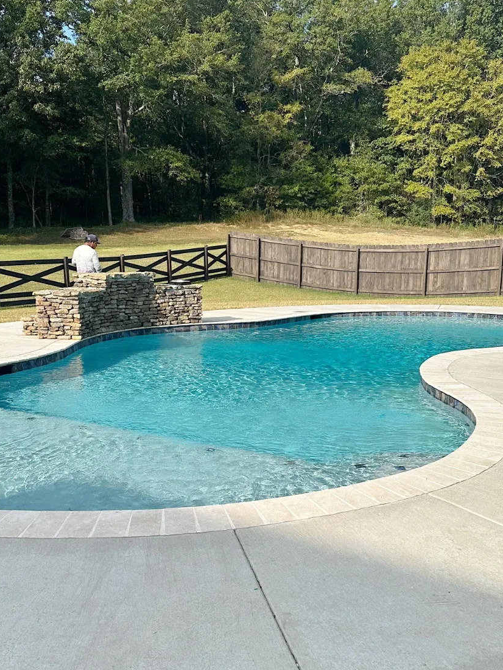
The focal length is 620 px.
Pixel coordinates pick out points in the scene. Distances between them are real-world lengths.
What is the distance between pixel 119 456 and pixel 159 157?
36.6m

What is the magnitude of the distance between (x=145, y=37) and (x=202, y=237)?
546 inches

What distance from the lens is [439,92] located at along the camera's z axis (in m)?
42.2

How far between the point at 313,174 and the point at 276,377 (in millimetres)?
36817

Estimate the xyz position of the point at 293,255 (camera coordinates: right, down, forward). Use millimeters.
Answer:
(1512, -2798, 22314)

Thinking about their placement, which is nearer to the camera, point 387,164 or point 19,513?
point 19,513

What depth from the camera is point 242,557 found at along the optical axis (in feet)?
12.1

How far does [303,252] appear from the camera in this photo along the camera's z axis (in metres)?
22.2

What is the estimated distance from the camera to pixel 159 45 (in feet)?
128

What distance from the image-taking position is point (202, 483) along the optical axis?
6.14 m

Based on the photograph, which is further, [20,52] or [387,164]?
[387,164]

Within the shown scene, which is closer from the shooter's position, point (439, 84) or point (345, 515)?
point (345, 515)

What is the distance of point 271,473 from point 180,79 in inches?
1474

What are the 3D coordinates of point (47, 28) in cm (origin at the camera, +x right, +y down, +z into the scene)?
(-1234, -1849, 3892)

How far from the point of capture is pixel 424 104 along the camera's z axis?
141ft

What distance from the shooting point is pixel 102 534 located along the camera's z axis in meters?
4.04

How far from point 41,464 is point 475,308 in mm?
13342

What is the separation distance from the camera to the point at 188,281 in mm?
22421

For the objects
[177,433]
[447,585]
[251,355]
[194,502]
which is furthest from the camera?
[251,355]

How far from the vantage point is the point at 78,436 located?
763 cm

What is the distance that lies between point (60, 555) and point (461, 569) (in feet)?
7.84

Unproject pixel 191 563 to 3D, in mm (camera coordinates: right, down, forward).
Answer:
(-354, 1347, 3604)

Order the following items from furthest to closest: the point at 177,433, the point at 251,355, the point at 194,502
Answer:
1. the point at 251,355
2. the point at 177,433
3. the point at 194,502
